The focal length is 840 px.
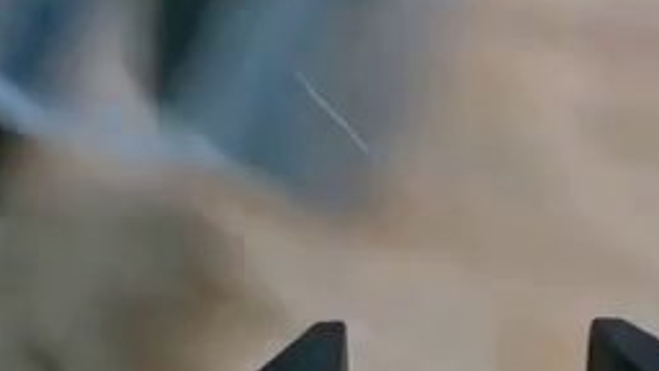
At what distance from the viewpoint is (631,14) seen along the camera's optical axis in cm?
41.4

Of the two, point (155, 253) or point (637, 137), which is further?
point (155, 253)

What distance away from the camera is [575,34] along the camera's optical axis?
1.403 feet

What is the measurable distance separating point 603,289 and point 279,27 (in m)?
0.18

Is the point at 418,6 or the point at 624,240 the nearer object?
the point at 624,240

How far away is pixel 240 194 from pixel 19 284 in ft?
0.60

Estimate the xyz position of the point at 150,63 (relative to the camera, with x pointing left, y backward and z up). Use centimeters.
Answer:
(9.3, -45.9, 6.4)

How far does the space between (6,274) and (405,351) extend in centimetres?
31.6

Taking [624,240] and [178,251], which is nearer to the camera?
[624,240]

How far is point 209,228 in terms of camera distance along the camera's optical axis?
0.51 metres

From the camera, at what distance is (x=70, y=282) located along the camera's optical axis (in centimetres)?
55.5

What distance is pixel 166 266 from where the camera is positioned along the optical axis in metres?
0.52

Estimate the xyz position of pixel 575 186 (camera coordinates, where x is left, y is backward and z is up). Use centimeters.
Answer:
(-11.8, -39.5, -0.1)

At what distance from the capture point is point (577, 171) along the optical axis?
1.303ft

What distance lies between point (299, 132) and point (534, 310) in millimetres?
136

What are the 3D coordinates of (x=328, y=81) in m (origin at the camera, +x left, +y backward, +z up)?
(0.000, -0.391, 0.048)

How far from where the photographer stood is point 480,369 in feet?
1.27

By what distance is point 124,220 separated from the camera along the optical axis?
55.0cm

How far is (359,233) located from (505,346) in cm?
10.7

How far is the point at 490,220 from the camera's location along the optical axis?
414mm

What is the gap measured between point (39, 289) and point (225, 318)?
0.524 feet
